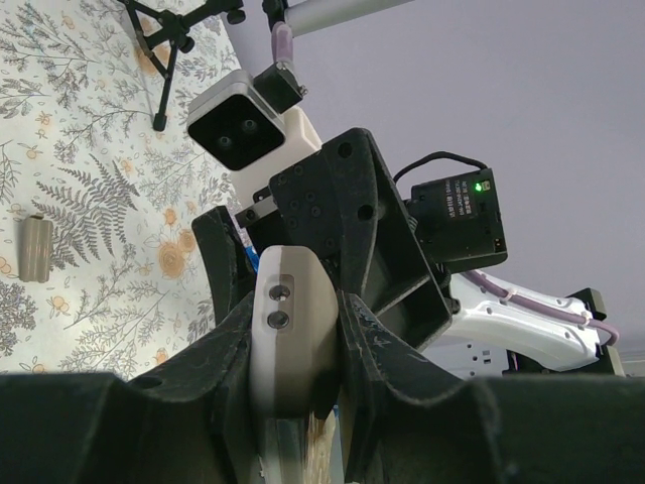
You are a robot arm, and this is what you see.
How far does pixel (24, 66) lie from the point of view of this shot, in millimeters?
~406 mm.
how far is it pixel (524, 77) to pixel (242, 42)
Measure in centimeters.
~48.4 cm.
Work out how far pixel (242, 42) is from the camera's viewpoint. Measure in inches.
~30.9 in.
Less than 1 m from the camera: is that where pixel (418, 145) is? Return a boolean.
True
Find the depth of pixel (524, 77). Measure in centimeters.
~68.1 cm.
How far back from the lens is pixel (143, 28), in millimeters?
~548 mm.
